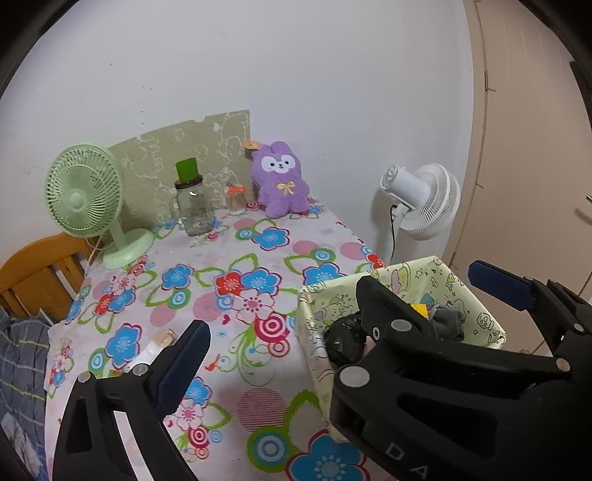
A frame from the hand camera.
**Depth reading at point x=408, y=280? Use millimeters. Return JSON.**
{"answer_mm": 266}

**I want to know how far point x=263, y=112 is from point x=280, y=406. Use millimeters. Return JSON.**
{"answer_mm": 664}

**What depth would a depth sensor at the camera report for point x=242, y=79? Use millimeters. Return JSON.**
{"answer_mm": 459}

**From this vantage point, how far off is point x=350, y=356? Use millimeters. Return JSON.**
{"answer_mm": 210}

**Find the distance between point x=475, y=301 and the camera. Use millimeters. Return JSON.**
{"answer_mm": 199}

